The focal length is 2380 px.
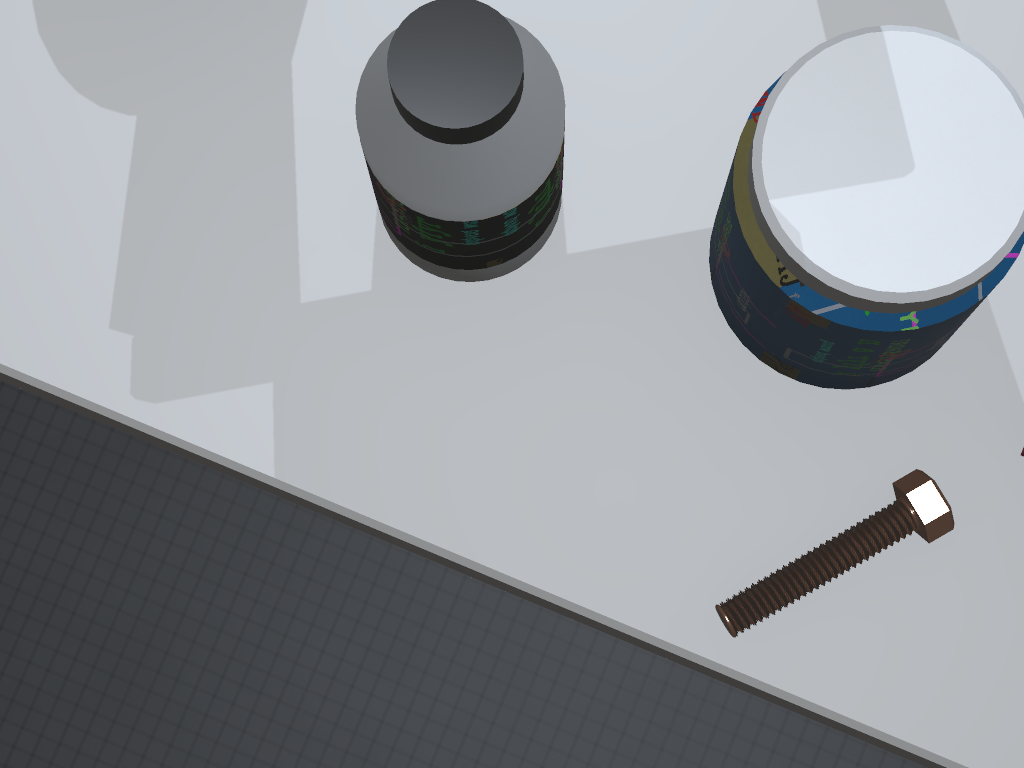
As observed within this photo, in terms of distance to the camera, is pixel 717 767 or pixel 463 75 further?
pixel 717 767

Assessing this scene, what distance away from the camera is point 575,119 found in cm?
63.6

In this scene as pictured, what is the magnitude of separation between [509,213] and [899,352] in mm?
99

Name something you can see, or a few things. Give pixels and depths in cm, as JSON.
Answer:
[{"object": "bottle", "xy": [463, 139], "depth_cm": 52.8}]

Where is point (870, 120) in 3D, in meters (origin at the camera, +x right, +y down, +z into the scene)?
(0.080, -0.059, 0.528)

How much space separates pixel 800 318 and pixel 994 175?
57mm

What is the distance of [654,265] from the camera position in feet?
2.064

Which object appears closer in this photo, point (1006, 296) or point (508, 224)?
point (508, 224)

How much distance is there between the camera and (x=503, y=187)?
0.549m

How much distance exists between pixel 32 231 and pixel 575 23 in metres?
0.156

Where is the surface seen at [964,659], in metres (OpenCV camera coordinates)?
(0.116, 0.071, 0.610)

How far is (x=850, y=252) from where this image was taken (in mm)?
523

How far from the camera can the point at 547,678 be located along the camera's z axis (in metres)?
1.305

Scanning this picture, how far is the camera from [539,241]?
0.620 m

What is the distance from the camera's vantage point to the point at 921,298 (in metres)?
0.522

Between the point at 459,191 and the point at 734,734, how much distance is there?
0.800m

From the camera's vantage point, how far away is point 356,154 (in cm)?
63.5
